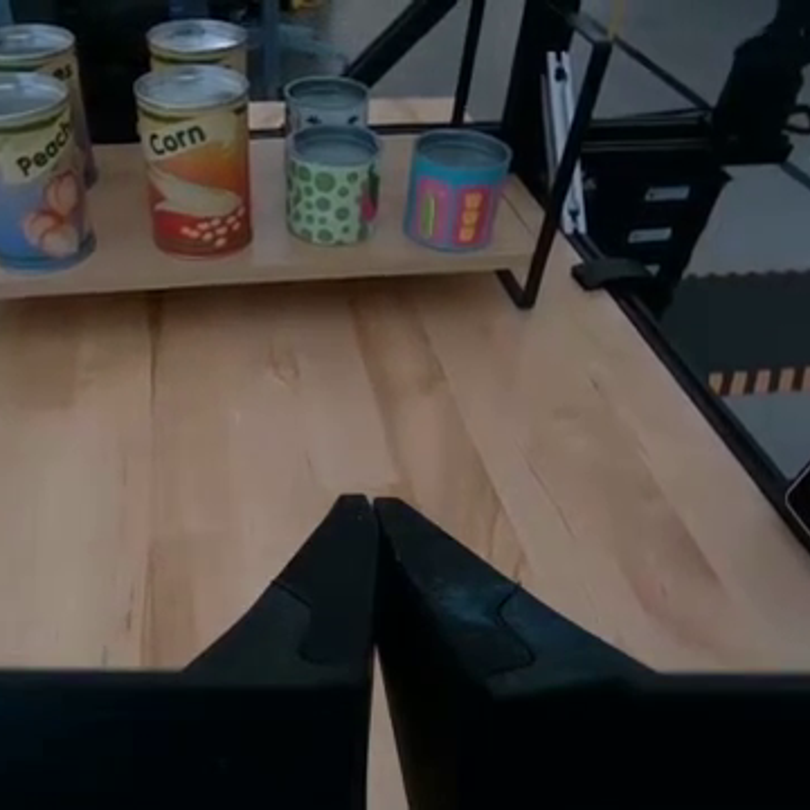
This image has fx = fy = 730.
To grasp the green-dotted can, the gripper must open about 2.4 inches.
Looking through the camera, the shelf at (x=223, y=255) is about 18.9 inches away.
